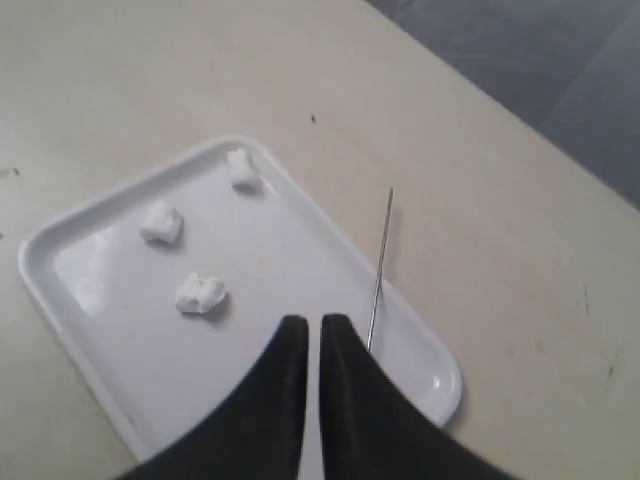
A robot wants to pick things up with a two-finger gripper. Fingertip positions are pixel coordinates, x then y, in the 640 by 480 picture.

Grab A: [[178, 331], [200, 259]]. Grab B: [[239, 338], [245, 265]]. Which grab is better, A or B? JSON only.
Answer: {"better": "A", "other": "misses"}

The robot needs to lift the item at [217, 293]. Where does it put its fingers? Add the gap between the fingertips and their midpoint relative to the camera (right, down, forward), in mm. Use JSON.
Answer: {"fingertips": [[162, 286], [239, 305]], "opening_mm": 52, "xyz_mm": [-79, 52, 330]}

